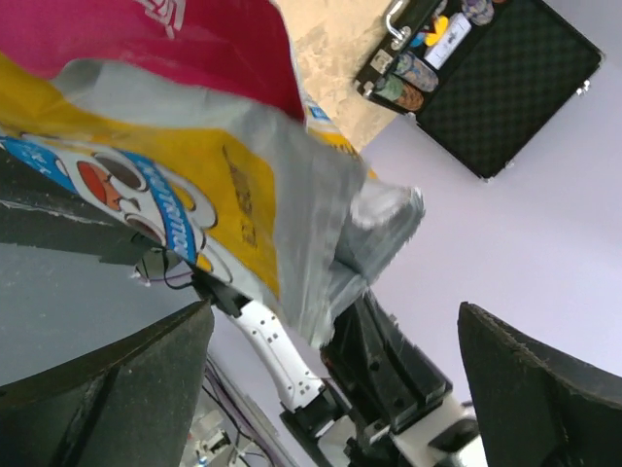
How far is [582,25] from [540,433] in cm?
95.1

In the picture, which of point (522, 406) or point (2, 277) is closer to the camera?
point (522, 406)

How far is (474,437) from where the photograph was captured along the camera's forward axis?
0.297m

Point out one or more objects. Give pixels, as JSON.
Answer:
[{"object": "bag", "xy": [182, 175]}]

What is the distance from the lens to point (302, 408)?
64.0 centimetres

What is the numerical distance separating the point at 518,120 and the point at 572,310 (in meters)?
0.381

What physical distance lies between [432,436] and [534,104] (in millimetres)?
663

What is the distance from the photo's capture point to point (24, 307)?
21.73 inches

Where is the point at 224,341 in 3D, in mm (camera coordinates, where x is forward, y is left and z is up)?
(934, 187, -237)

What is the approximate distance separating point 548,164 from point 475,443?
0.677 metres

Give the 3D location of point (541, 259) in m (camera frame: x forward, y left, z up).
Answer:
(0.777, -0.456, -0.051)

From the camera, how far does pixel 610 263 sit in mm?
737

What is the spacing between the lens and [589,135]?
0.770m

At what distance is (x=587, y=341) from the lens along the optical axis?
0.737 m

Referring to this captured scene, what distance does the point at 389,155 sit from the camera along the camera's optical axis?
0.889 metres

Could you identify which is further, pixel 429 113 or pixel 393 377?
pixel 429 113

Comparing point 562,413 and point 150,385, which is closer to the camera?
point 562,413

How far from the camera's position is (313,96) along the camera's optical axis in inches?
24.54
